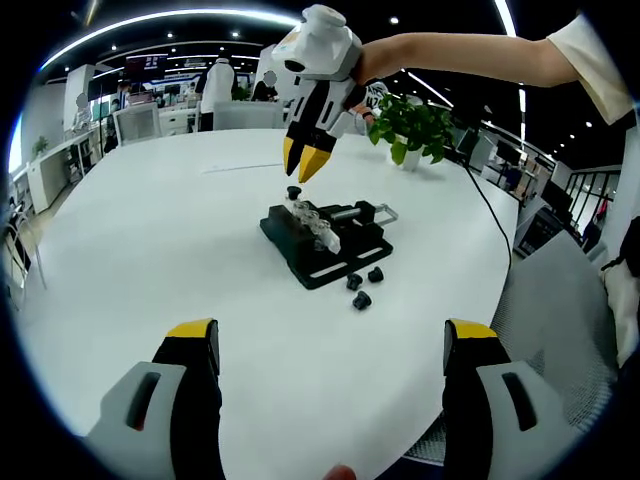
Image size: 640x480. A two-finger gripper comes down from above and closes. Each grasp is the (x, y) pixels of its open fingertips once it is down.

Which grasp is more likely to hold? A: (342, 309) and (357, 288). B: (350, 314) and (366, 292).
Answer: B

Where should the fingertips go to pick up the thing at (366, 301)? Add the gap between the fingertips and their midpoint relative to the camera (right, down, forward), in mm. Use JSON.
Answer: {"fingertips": [[343, 289], [378, 318]], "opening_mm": 50, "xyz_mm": [34, 76, 211]}

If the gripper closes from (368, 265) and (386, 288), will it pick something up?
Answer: Yes

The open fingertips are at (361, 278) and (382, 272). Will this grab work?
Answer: Yes

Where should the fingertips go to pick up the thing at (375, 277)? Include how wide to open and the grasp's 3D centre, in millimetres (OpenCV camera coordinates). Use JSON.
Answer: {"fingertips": [[366, 261], [383, 294]], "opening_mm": 57, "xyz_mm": [57, 56, 250]}

